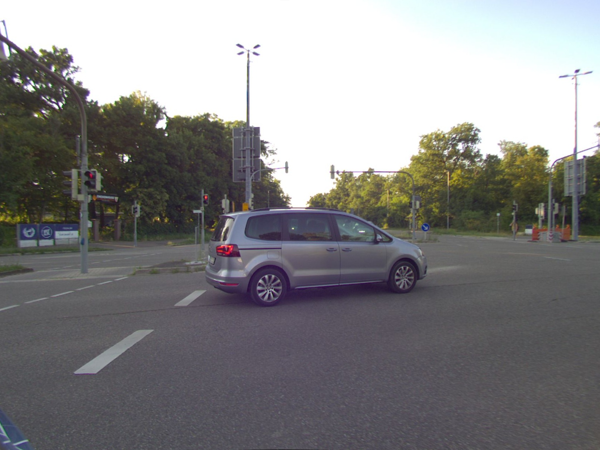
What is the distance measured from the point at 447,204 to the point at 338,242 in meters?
63.2

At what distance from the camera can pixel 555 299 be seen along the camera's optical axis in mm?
6902

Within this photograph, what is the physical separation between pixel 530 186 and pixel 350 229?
5782 cm

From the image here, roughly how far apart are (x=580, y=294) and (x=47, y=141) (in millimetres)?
33740

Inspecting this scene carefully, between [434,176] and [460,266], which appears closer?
[460,266]

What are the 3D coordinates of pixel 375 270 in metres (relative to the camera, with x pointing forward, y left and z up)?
(7.47, -1.48, -0.88)

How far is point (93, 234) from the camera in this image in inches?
1243

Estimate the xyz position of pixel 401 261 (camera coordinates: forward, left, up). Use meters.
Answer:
(7.59, -2.04, -0.72)

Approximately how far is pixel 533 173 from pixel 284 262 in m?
60.2

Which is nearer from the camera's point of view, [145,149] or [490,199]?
[145,149]

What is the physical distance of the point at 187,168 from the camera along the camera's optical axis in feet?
150

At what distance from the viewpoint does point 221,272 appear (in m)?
6.24

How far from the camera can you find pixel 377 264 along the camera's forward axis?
739 centimetres

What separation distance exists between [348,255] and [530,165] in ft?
192

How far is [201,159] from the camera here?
4630 centimetres

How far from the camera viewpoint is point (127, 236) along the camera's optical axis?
3443cm

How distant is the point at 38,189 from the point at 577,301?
3409 centimetres

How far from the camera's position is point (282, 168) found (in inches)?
1080

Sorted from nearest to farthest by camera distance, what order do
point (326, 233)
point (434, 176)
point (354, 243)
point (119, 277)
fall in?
point (354, 243) < point (326, 233) < point (119, 277) < point (434, 176)

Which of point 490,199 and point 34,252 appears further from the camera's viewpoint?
point 490,199

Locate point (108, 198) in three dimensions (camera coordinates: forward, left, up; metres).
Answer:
(33.44, 17.45, 2.34)

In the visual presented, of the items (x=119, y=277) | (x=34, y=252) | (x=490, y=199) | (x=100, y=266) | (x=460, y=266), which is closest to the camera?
(x=119, y=277)

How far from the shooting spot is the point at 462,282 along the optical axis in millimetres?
8886
